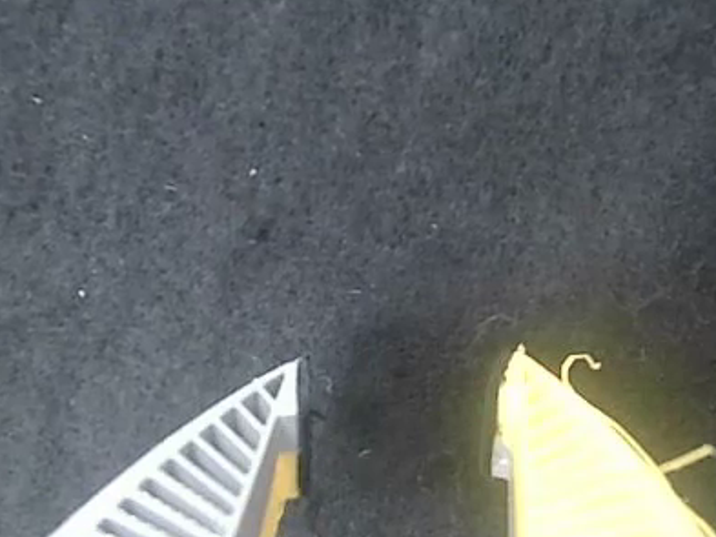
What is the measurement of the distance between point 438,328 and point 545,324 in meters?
0.016

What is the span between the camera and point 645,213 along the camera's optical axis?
122 millimetres

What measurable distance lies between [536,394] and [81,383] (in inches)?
2.92

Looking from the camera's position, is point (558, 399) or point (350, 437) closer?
point (558, 399)

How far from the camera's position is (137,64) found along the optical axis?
131 millimetres

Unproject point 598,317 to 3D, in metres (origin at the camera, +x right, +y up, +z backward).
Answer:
(0.036, -0.007, -0.124)

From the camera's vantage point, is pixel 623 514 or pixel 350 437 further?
pixel 350 437

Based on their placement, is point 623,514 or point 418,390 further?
point 418,390

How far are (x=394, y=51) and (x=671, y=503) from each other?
0.242ft

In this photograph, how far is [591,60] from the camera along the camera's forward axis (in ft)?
0.396

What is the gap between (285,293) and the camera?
0.131 meters

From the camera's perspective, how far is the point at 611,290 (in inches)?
4.86

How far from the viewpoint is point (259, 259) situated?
5.16 inches

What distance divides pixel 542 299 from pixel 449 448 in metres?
0.028

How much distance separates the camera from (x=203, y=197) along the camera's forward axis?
131 millimetres

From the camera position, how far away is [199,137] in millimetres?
130

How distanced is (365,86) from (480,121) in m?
0.018

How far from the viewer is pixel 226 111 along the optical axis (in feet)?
0.424

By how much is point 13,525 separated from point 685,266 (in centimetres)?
11.7

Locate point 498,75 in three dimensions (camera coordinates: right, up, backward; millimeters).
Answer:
(21, 29, -123)

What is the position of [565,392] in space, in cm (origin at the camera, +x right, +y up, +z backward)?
(2.8, -1.7, -11.0)
